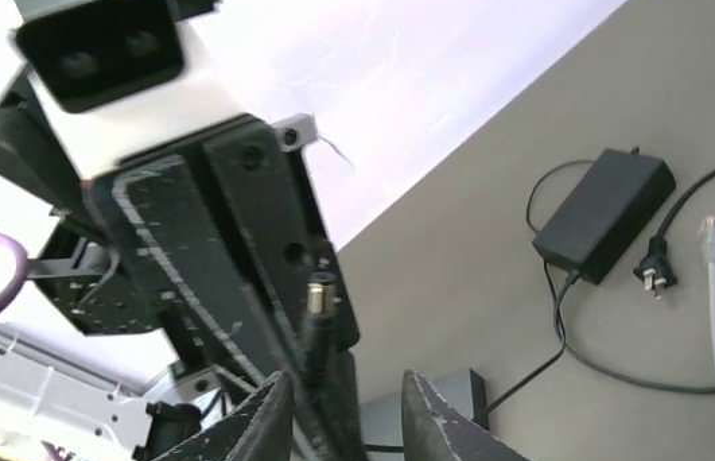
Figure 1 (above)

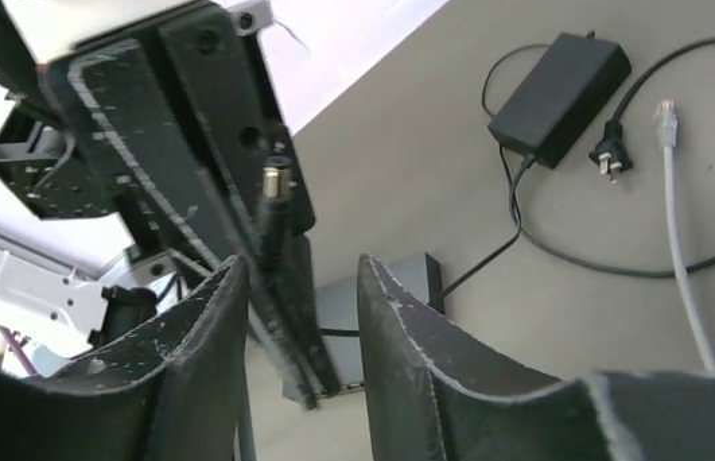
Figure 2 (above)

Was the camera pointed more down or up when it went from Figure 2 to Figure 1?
up

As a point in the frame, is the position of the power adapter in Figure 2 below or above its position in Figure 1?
above

